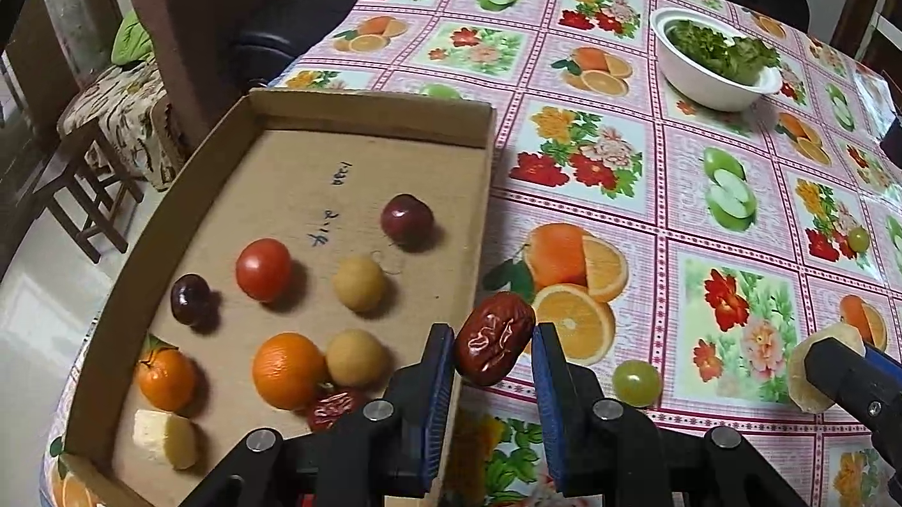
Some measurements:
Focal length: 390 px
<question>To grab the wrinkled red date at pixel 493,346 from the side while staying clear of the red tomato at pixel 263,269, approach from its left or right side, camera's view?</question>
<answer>Right.</answer>
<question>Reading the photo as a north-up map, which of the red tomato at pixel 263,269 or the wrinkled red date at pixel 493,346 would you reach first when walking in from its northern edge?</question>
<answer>The red tomato.</answer>
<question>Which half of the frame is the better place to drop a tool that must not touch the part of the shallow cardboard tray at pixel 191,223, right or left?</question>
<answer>Right.</answer>
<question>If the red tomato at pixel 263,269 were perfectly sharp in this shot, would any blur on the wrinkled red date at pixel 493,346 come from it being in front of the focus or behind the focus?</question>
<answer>In front of the focus.</answer>
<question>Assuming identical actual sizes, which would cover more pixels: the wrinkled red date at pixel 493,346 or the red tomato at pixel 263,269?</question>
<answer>The wrinkled red date.</answer>
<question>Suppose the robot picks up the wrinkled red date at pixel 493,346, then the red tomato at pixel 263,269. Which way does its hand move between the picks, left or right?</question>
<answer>Left.</answer>
